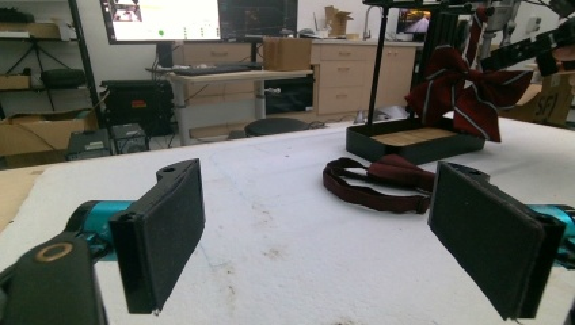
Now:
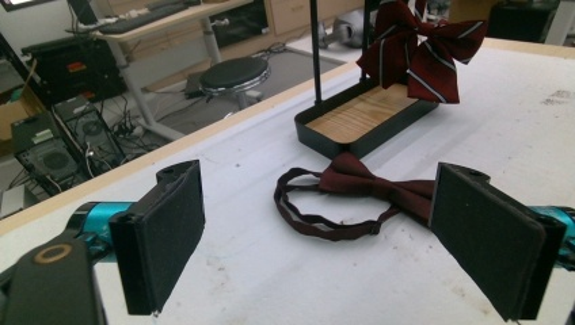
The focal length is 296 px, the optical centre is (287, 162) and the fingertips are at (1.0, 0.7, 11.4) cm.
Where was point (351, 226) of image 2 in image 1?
[400, 197]
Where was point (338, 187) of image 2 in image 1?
[386, 174]
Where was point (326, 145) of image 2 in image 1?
[372, 154]
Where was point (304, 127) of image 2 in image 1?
[355, 135]
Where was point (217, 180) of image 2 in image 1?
[267, 162]
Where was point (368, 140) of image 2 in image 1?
[415, 153]
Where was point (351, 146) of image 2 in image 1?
[400, 152]
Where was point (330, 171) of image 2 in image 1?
[378, 163]
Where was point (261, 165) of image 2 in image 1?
[309, 159]
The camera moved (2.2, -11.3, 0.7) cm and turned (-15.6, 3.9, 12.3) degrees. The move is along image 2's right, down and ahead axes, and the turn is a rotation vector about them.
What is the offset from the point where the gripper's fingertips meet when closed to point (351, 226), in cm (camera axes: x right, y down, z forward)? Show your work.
Same point in image 1: (400, 197)
Lens distortion: small
Without the rotation = (400, 197) rotated by (15.6, -3.9, -12.3) degrees = (375, 94)
Shift in y = 94 − 226 = -132 px
Pixels from centre = 94 − 162 = -68 px
Depth = (focal length × move down − pixels from centre × move ahead) / shift = (296 × (-11.3) − (-68) × 0.7) / (-132) = (-3344.8 − (-47.6)) / (-132) = -3297.2 / (-132) = 25.0 cm
Right of the camera = (x − centre x) × depth / focal length = (351 − 287) × 25.0 / 296 = 5.4 cm
Down from the camera = (y − centre y) × depth / focal length = (226 − 162) × 25.0 / 296 = 5.4 cm
Offset = (right, down, depth) − fingertips = (5.4, 5.4, 25.0) − (1.0, 0.7, 11.4) = (4.4, 4.7, 13.6) cm
Between the fingers? no
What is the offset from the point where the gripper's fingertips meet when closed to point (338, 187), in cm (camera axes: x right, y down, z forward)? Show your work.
Same point in image 1: (386, 174)
Lens distortion: small
Without the rotation = (386, 174) rotated by (15.6, -3.9, -12.3) degrees = (359, 73)
Shift in y = 73 − 187 = -114 px
Pixels from centre = 73 − 162 = -89 px
Depth = (focal length × move down − pixels from centre × move ahead) / shift = (296 × (-11.3) − (-89) × 0.7) / (-114) = (-3344.8 − (-62.3)) / (-114) = -3282.5 / (-114) = 28.8 cm
Right of the camera = (x − centre x) × depth / focal length = (338 − 287) × 28.8 / 296 = 5.0 cm
Down from the camera = (y − centre y) × depth / focal length = (187 − 162) × 28.8 / 296 = 2.4 cm
Offset = (right, down, depth) − fingertips = (5.0, 2.4, 28.8) − (1.0, 0.7, 11.4) = (4.0, 1.7, 17.4) cm
Between the fingers? no
